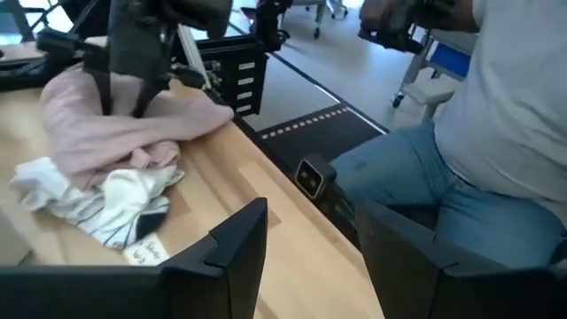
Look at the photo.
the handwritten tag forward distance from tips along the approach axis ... 6.0in
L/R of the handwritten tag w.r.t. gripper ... left
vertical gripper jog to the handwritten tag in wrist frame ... down: 5.4in
